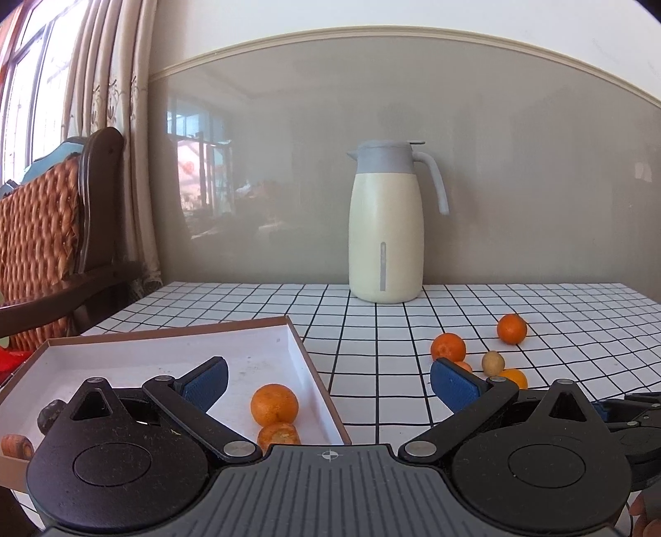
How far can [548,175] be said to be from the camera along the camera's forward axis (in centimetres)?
52.1

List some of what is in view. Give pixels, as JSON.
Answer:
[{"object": "brown box", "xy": [295, 363]}]

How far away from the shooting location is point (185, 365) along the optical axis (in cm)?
32.0

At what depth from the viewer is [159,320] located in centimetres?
45.6

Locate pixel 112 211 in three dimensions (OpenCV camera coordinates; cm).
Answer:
(-50.7, -17.3, 57.6)

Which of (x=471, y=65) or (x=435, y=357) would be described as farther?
(x=471, y=65)

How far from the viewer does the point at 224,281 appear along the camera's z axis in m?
0.69

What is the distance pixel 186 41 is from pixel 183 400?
34.53 inches

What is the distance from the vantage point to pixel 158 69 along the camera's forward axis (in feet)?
1.86

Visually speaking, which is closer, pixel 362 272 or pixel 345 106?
pixel 362 272

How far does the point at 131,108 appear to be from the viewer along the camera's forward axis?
0.55 m

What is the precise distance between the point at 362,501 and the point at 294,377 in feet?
0.88

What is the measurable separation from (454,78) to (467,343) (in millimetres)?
529

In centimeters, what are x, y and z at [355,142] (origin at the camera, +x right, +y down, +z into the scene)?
(5.0, -28.6, 57.0)

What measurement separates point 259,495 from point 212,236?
687mm

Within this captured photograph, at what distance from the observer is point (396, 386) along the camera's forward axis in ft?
0.96

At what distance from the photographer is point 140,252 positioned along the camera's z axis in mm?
652

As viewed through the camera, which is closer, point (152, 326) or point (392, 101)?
point (152, 326)
